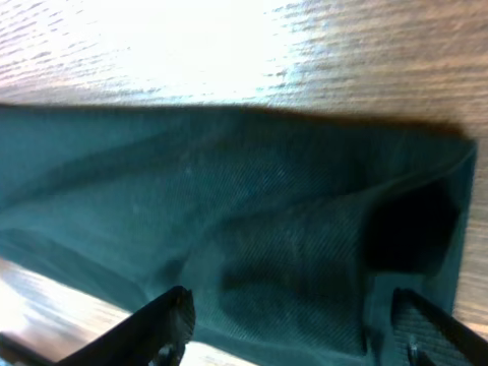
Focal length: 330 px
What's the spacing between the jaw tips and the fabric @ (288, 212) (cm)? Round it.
~3 cm.
